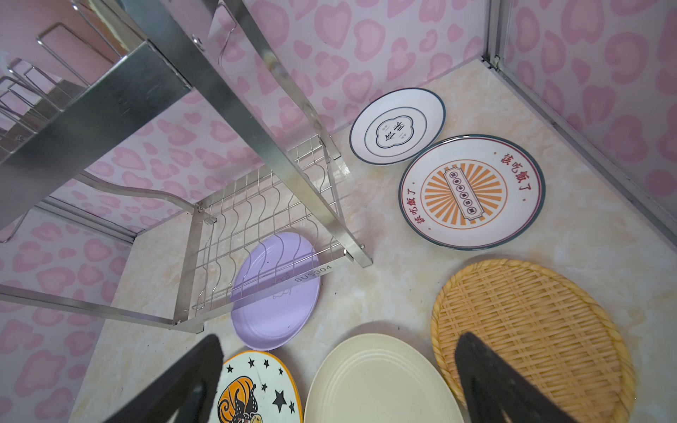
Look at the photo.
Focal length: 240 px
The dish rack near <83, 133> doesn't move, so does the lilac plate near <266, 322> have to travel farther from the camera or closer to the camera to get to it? Closer.
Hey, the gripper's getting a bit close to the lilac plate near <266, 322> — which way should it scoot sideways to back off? Right.
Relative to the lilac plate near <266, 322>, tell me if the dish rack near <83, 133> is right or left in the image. Left.
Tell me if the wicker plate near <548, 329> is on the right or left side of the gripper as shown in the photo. Right.
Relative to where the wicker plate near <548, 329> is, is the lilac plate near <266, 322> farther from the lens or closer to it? Farther.
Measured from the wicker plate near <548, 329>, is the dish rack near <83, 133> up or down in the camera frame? Up.
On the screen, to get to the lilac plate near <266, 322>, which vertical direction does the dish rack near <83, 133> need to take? Down.
